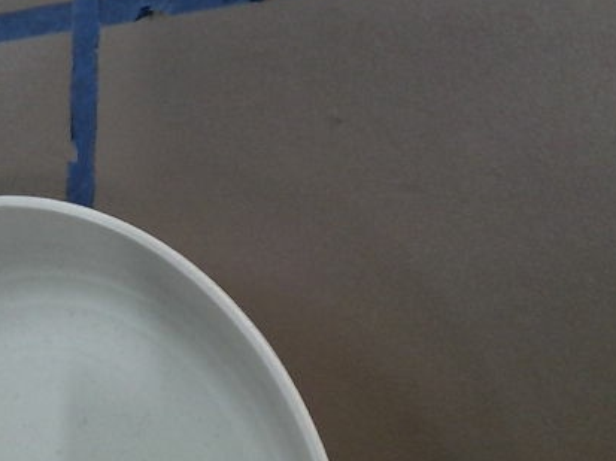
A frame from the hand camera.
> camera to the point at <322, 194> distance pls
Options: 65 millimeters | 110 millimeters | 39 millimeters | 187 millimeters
187 millimeters
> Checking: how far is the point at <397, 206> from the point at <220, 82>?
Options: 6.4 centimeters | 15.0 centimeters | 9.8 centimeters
6.4 centimeters
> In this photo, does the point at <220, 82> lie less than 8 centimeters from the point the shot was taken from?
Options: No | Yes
No
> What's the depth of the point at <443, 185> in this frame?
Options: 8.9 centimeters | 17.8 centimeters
17.8 centimeters
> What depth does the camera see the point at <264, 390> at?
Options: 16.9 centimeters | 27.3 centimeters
16.9 centimeters
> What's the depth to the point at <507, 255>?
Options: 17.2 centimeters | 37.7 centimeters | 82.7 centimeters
17.2 centimeters
